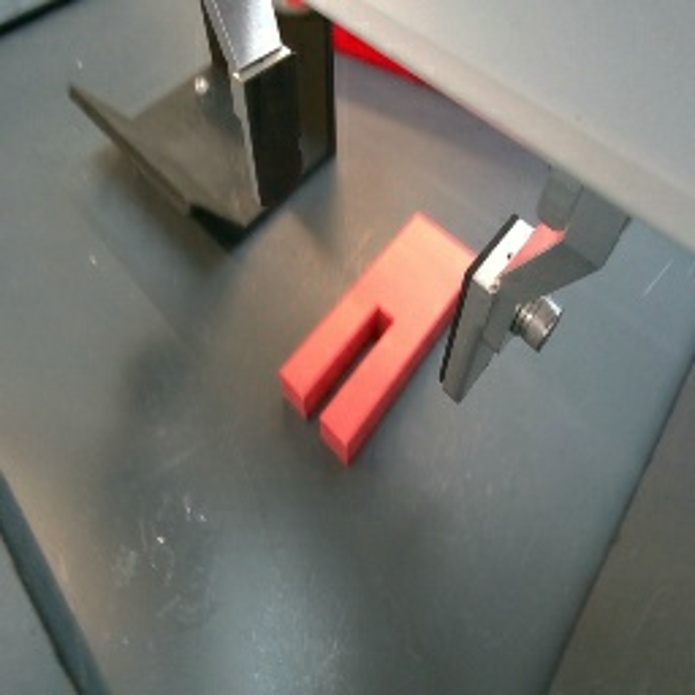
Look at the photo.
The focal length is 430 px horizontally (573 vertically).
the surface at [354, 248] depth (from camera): 9.3 inches.
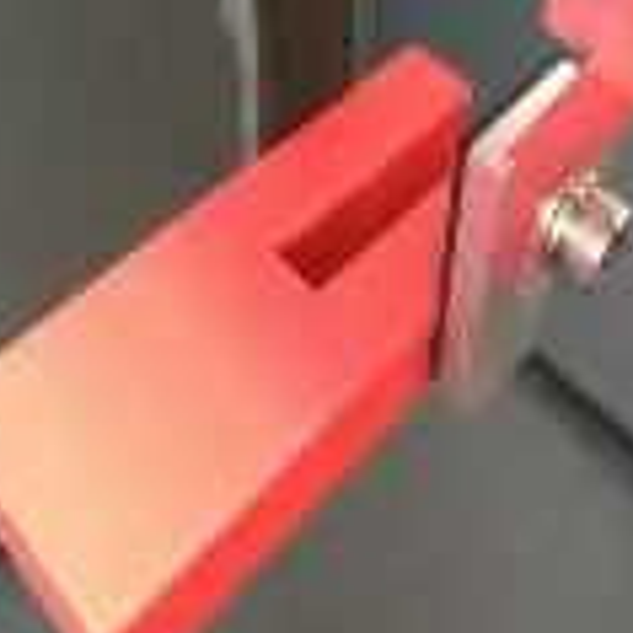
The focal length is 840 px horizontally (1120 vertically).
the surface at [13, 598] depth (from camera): 11.6 inches.
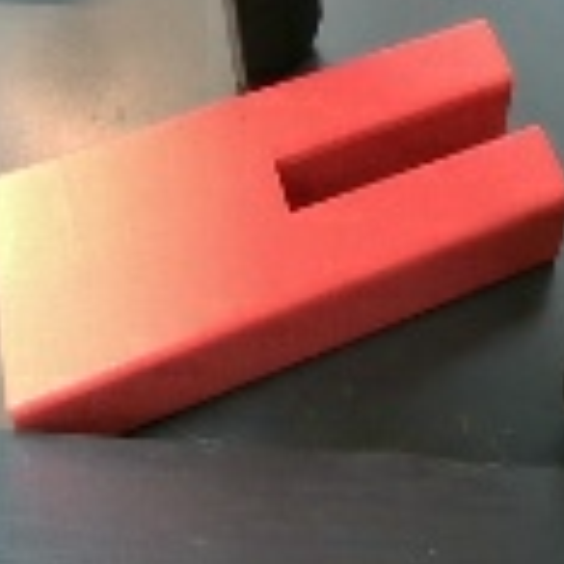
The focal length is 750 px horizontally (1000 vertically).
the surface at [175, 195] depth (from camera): 5.5 inches.
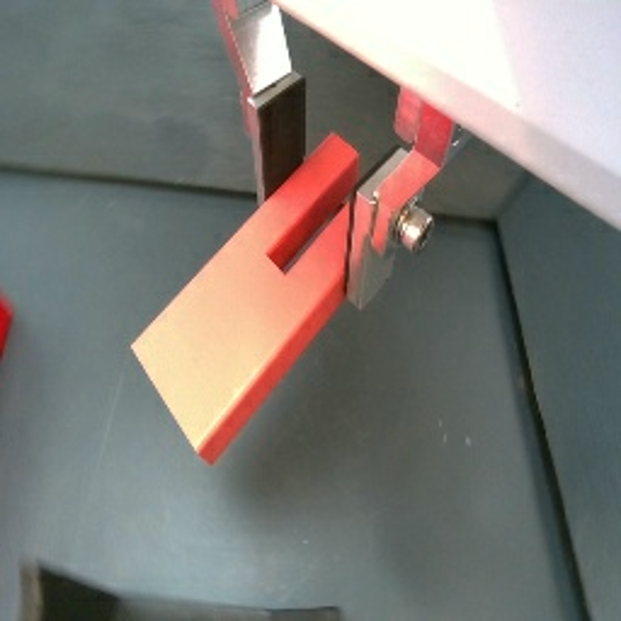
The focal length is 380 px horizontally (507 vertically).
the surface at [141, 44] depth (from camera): 10.7 inches.
